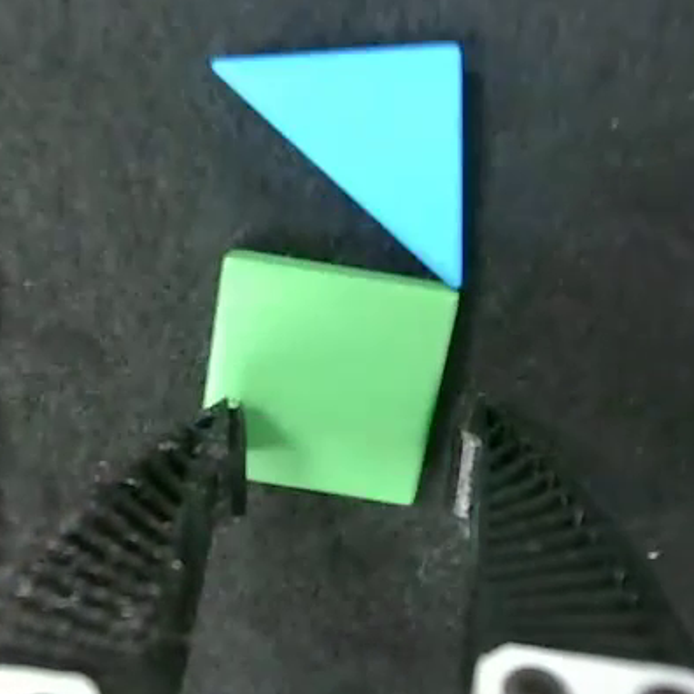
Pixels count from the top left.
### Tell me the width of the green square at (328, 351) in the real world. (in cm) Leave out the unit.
3.4

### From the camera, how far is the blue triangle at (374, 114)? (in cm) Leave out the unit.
11.1

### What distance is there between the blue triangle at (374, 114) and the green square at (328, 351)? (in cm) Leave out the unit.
3.5

